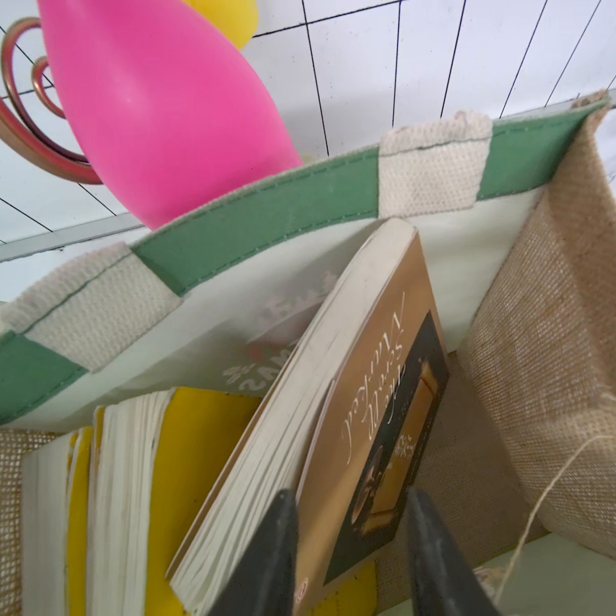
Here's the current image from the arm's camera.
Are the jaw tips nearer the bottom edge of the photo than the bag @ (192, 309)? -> yes
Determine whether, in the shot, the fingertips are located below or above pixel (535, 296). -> below
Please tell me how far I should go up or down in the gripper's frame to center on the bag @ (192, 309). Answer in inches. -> 1.1 up
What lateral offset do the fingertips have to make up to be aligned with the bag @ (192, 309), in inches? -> 2.3 left
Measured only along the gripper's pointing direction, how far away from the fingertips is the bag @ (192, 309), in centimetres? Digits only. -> 5.5
